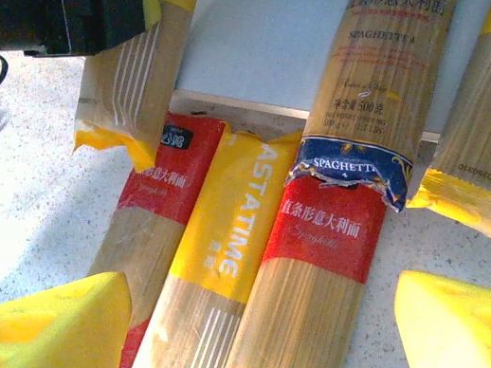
For horizontal centring in the image, the red pack seen at x=326, y=234 has to move to the left.
direction to move the red pack seen at x=326, y=234 to reach the yellow pack seen at x=236, y=225, left or right: left
